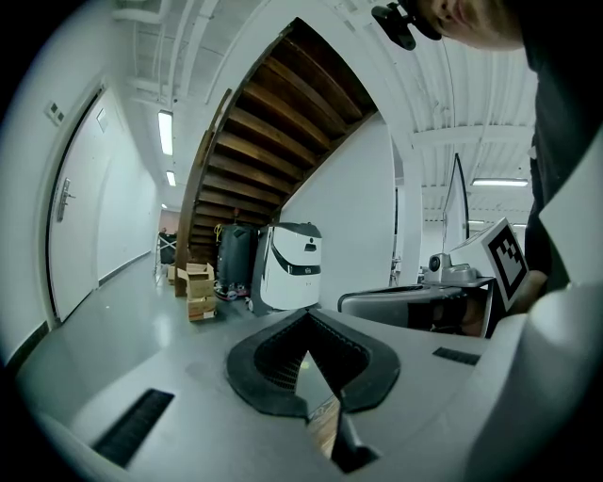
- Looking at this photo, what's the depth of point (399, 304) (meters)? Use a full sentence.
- From the viewpoint of this photo, point (399, 304) is 0.081 m away.
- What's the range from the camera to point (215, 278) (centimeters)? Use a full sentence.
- In camera coordinates, point (215, 278) has a depth of 222.3 cm.
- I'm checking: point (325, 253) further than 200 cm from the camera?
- No.
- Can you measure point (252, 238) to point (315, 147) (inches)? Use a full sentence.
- The actual distance between point (252, 238) and point (315, 147) is close to 58.6 in.
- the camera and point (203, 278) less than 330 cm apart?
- Yes.
